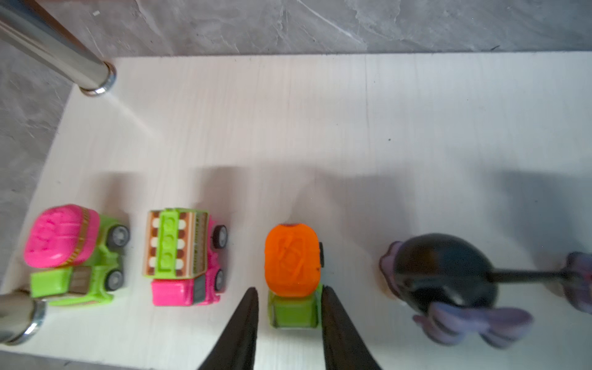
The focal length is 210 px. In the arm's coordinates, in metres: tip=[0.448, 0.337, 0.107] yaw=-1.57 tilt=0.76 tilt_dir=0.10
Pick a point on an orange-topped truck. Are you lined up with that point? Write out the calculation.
Orange-topped truck: pixel (293, 259)
Spot straight below the gripper: (290, 299)
Error right in the picture ≈ 0.001 m
Error up in the picture ≈ 0.017 m
Picture right, in the arm's axes = (cos(yaw), sin(yaw)) = (cos(-1.57), sin(-1.57)) = (0.001, -1.000)
Picture up, in the arm's axes = (-sin(yaw), cos(yaw)) = (1.000, 0.001)
Move = error right × picture right + error up × picture up = 0.001 × (0.001, -1.000) + 0.017 × (1.000, 0.001) = (0.017, -0.001) m
Goal = tip + move = (0.448, 0.337) + (0.017, -0.001) = (0.465, 0.336) m
Length of the move = √(0.017² + (-0.001)²) = 0.017 m
Lined up (within 0.02 m)? 0.017 < 0.02, so yes
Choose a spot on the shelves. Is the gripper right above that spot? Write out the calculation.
Shelves: pixel (320, 128)
Spot straight below the gripper: (290, 299)
Error right in the picture ≈ 0.017 m
Error up in the picture ≈ 0.095 m
Picture right, in the arm's axes = (cos(yaw), sin(yaw)) = (cos(-1.57), sin(-1.57)) = (0.001, -1.000)
Picture up, in the arm's axes = (-sin(yaw), cos(yaw)) = (1.000, 0.001)
Move = error right × picture right + error up × picture up = 0.017 × (0.001, -1.000) + 0.095 × (1.000, 0.001) = (0.095, -0.017) m
Goal = tip + move = (0.448, 0.337) + (0.095, -0.017) = (0.543, 0.320) m
Length of the move = √(0.095² + (-0.017)²) = 0.097 m
Lined up (within 0.02 m)? 0.097 ≥ 0.02, so no
